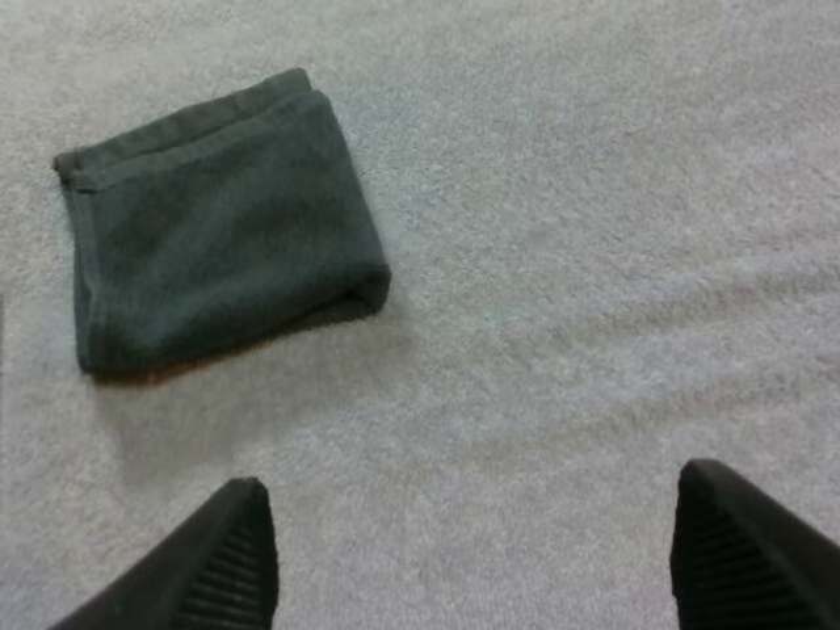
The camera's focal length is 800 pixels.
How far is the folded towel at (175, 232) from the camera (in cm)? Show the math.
True size ≈ 14.3 cm
Edges: (74, 260), (359, 184)
Apparent size = √((359 - 74)² + (260 - 184)²) = 295 px
Distance from the camera = focal length × true size / apparent size = 800 × 14.3 / 295 = 38.8 cm
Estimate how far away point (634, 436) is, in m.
0.349
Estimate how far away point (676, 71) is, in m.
0.452
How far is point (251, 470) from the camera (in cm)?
35.2
